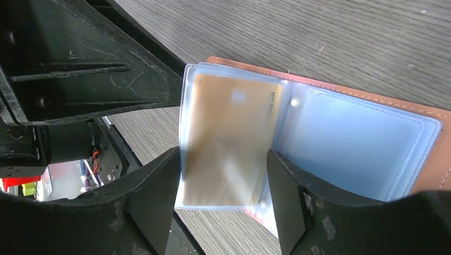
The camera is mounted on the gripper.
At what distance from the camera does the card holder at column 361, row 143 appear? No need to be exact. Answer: Roughly 0.12 m.
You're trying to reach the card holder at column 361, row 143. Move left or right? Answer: Right.
